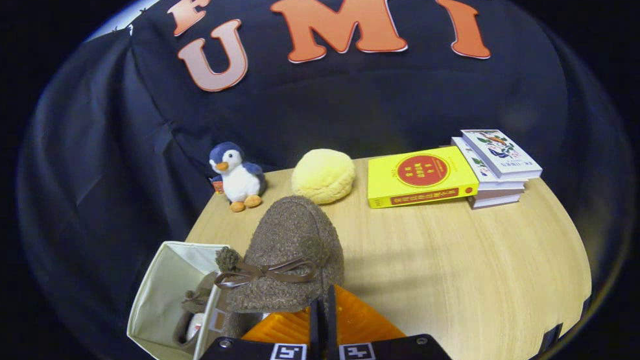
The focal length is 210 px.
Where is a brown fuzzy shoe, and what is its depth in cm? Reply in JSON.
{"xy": [289, 252], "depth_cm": 14.9}
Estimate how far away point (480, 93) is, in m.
0.454
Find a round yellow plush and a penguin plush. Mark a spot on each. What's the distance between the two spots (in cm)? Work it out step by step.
Round yellow plush: at (323, 175), depth ≈ 49.5 cm
Penguin plush: at (237, 177), depth ≈ 59.5 cm
Offset in the image plane ≈ 25.9 cm
Depth offset = 59.5 - 49.5 = 10.0 cm
Total distance = √(offset in the image plane² + depth offset²) = √(25.9² + 10.0²) = 27.8 cm
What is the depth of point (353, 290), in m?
0.358
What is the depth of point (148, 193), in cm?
76.0
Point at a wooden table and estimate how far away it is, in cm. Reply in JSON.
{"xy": [454, 270], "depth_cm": 32.4}
